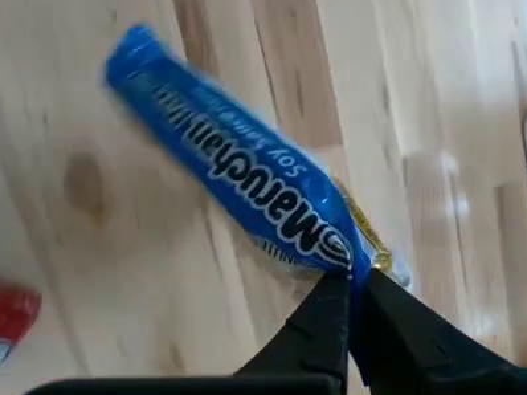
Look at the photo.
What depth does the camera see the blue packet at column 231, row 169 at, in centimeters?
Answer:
11.2 cm
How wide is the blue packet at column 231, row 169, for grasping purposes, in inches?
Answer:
0.9 in
